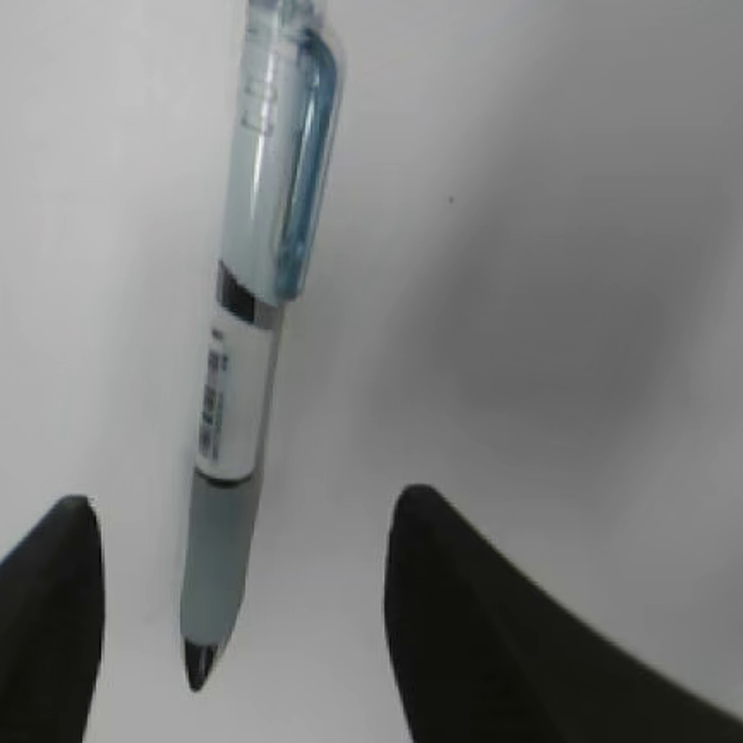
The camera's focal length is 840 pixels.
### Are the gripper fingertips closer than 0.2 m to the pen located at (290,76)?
yep

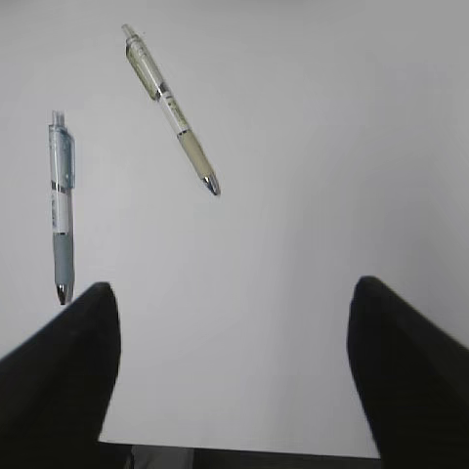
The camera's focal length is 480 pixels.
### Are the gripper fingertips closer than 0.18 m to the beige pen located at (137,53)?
nope

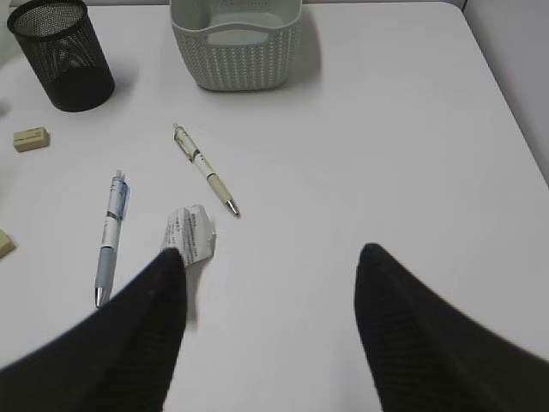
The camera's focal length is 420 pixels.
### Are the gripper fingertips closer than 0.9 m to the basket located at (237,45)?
yep

